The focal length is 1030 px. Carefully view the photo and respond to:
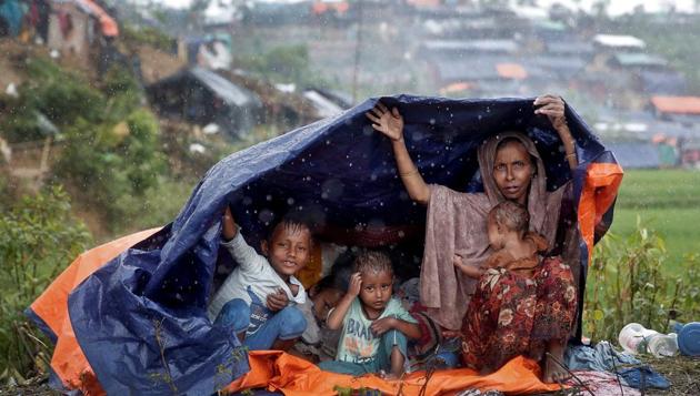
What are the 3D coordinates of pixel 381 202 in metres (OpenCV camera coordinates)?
(0.16, 0.02, 5.22)

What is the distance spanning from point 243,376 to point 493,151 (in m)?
1.63

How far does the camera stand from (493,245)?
4680 mm

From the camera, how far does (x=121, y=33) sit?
1348 cm

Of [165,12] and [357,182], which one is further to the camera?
[165,12]

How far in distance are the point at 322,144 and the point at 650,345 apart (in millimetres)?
1946

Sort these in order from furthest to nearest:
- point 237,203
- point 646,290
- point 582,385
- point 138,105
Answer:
point 138,105, point 646,290, point 237,203, point 582,385

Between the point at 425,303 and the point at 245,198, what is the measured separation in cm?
100

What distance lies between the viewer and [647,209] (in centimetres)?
1183

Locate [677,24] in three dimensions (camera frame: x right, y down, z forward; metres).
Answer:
(4.97, -2.64, 15.63)

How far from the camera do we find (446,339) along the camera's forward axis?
4.81 m

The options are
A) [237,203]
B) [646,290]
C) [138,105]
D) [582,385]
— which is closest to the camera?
[582,385]

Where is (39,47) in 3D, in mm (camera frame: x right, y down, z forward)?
(-3837, -1867, 12703)

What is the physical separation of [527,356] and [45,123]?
8606 mm

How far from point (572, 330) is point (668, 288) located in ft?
6.81

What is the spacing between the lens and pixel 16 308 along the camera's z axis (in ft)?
20.1

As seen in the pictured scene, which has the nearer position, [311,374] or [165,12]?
[311,374]

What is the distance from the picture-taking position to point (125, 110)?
40.5 feet

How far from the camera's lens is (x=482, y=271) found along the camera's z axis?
4.73m

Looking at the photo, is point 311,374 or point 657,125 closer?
point 311,374

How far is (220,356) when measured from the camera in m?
4.16

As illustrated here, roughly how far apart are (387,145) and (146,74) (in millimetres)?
9095

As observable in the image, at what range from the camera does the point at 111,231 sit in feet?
36.7
